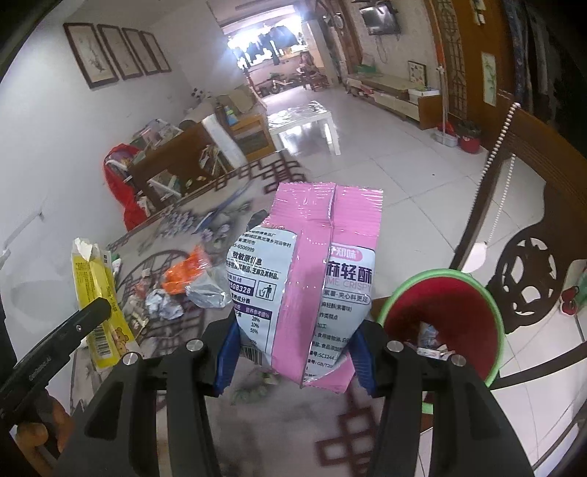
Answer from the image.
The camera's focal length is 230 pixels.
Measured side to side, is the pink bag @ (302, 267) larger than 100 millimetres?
No.
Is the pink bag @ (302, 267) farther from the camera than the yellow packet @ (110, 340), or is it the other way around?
yellow packet
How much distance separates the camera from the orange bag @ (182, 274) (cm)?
37.1
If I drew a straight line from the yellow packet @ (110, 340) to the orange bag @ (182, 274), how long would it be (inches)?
9.5
